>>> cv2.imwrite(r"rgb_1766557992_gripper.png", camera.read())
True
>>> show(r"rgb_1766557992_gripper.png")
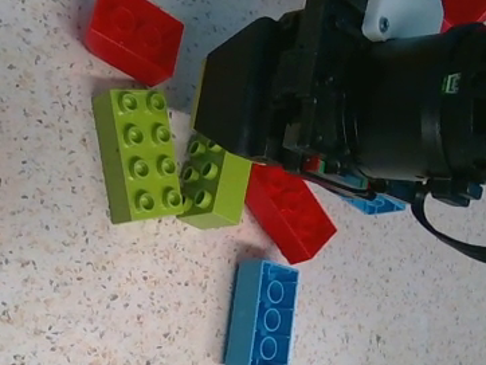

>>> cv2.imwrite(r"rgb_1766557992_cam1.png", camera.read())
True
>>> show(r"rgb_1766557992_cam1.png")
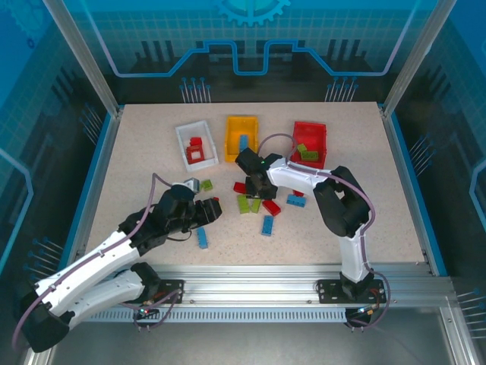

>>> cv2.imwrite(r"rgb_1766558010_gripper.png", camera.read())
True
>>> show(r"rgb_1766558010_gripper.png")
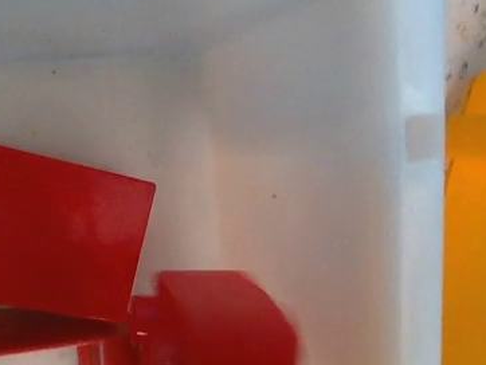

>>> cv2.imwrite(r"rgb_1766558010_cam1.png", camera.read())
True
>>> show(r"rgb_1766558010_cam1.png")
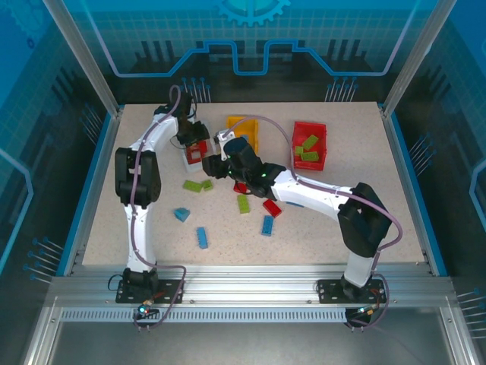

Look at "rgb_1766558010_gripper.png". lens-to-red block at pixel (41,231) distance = 0.10 m.
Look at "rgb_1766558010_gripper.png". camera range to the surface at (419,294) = 0.09 m.
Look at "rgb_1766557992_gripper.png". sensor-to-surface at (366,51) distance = 0.22 m.
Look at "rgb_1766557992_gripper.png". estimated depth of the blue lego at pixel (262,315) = 0.29 m.
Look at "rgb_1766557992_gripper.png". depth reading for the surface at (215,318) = 0.29 m.
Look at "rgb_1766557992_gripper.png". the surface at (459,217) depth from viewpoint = 0.51 m.
